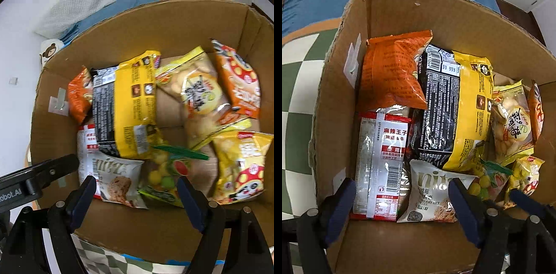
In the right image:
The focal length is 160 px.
Q: the camera and the orange chip bag @ [395, 75] more than 7 centimetres apart?
A: Yep
Q: camera distance: pixel [394, 100] less than pixel [346, 187]?
A: Nope
Q: Is the open cardboard box @ [452, 21] more than 5 centimetres from where the picture was taken?
A: Yep
Q: The long black-and-yellow pack @ [455, 112] — depth? Use a full sentence.
A: From the lens, the long black-and-yellow pack @ [455, 112] is about 17.4 centimetres away.
